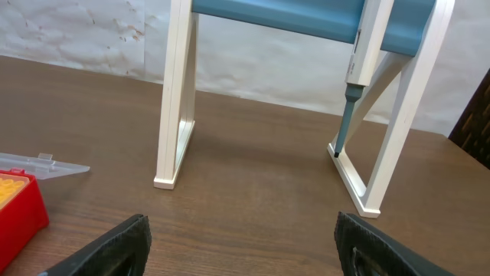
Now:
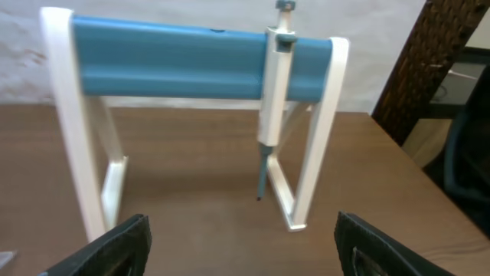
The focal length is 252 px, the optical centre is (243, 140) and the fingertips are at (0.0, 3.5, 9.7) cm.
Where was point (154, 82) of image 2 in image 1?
[257, 9]
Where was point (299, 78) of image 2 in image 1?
[396, 26]
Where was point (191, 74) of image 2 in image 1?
[292, 6]
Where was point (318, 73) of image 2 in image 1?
[417, 24]
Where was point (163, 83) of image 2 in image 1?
[265, 11]
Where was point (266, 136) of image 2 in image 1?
[358, 75]
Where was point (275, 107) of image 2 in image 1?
[373, 44]
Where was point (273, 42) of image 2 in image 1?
out of view
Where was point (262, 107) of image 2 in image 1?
[356, 44]
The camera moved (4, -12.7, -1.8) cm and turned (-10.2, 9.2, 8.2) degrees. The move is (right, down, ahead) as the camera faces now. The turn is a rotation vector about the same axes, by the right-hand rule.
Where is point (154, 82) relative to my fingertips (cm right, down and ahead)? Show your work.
In image 1: (257, 9)
Lens distortion: small
With the camera's turn undone = (257, 9) rotated by (10.2, -9.2, -8.2) degrees = (191, -54)
Shift in y = -54 - 82 = -136 px
Pixels from centre = -54 - 140 = -194 px
Depth = (focal length * move down - pixels from centre * move ahead) / shift = (252 * (-12.7) - (-194) * (-1.8)) / (-136) = (-3200.4 - 349.2) / (-136) = -3549.6 / (-136) = 26.1 cm
Right of the camera = (x - centre x) * depth / focal length = (154 - 243) * 26.1 / 252 = -9.2 cm
Down from the camera = (y - centre y) * depth / focal length = (82 - 140) * 26.1 / 252 = -6.0 cm
Offset = (right, down, depth) - fingertips = (-9.2, -6.0, 26.1) - (0.0, 3.5, 9.7) = (-9.2, -9.5, 16.4) cm
Between the fingers? no
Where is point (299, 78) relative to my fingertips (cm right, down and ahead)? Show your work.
In image 1: (396, 26)
Lens distortion: small
With the camera's turn undone = (396, 26) rotated by (10.2, -9.2, -8.2) degrees = (337, -41)
Shift in y = -41 - 78 = -119 px
Pixels from centre = -41 - 140 = -181 px
Depth = (focal length * move down - pixels from centre * move ahead) / shift = (252 * (-12.7) - (-181) * (-1.8)) / (-119) = (-3200.4 - 325.8) / (-119) = -3526.2 / (-119) = 29.6 cm
Right of the camera = (x - centre x) * depth / focal length = (299 - 243) * 29.6 / 252 = 6.6 cm
Down from the camera = (y - centre y) * depth / focal length = (78 - 140) * 29.6 / 252 = -7.3 cm
Offset = (right, down, depth) - fingertips = (6.6, -7.3, 29.6) - (0.0, 3.5, 9.7) = (6.6, -10.8, 19.9) cm
Between the fingers? no
